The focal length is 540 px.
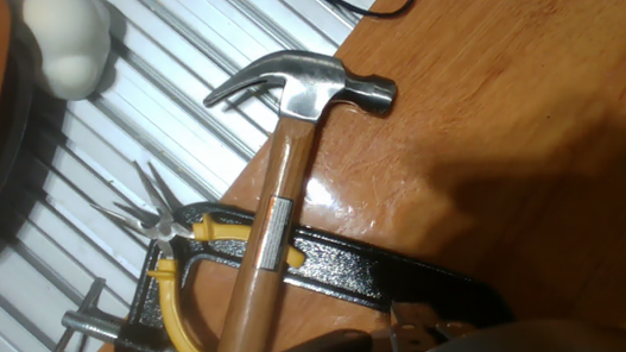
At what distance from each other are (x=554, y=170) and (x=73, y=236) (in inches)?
15.43

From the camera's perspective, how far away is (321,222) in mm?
430

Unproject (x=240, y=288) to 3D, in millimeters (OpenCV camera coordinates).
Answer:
(-53, 82, 391)

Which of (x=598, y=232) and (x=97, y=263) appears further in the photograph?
(x=97, y=263)

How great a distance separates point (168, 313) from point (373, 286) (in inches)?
6.18

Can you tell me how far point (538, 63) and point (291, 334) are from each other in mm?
287

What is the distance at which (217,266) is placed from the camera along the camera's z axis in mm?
437

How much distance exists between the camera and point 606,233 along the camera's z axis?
16.15 inches

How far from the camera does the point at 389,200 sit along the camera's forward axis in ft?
1.395

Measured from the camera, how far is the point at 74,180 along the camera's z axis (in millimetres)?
452

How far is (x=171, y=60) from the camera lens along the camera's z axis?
44.5 centimetres

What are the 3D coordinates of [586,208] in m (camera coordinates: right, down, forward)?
(0.210, 0.025, 0.412)

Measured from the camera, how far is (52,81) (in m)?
0.412

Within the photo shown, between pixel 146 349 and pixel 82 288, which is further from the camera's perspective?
pixel 82 288

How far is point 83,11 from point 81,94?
0.223ft

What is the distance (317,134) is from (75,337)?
26.3cm

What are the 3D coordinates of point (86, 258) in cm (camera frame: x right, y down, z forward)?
(-18.9, 6.9, 45.0)

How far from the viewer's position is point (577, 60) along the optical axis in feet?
1.356

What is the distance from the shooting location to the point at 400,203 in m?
0.424

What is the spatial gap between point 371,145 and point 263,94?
97 millimetres
